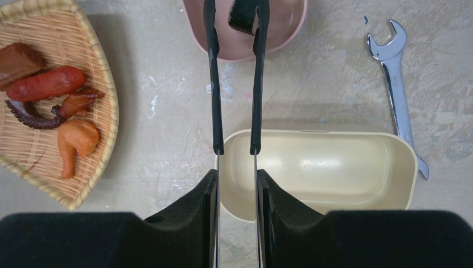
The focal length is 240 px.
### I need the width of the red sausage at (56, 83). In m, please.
0.028 m

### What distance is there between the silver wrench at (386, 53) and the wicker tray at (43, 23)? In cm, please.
34.3 cm

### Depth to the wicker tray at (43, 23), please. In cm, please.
24.4 cm

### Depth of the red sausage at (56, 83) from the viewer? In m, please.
0.247 m

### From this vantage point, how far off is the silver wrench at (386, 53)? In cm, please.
23.0 cm

